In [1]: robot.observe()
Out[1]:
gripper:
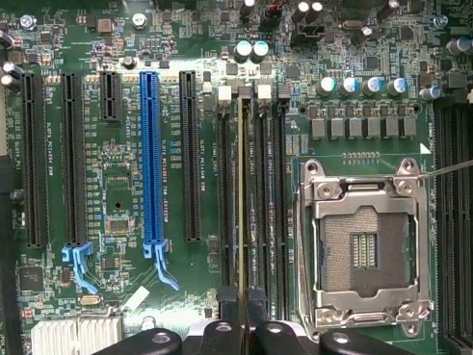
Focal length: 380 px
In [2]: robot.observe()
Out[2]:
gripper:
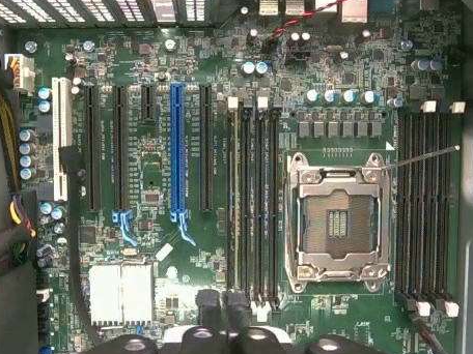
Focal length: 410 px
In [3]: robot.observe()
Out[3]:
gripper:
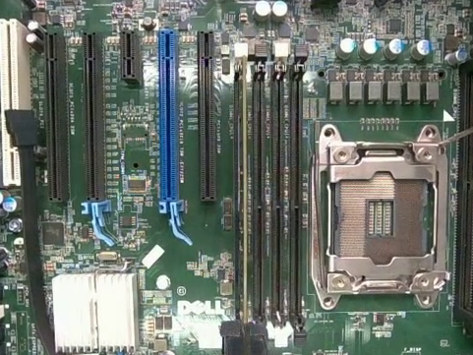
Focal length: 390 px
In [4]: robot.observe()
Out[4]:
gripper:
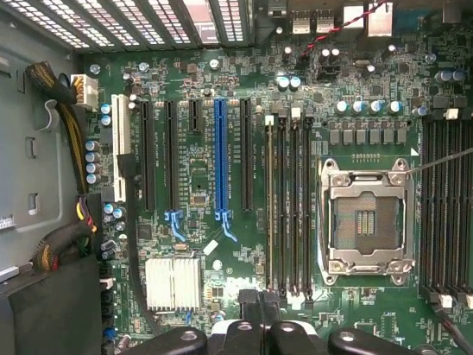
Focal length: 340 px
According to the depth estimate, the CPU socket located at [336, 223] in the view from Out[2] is 0.31 meters from the camera.
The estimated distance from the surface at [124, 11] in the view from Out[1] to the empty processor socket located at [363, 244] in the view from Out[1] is 0.19 meters.
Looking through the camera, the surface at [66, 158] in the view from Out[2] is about 0.27 meters away.
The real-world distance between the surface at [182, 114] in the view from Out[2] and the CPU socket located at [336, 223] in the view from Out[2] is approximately 0.14 meters.
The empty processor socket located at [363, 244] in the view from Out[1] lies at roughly 0.22 meters from the camera.
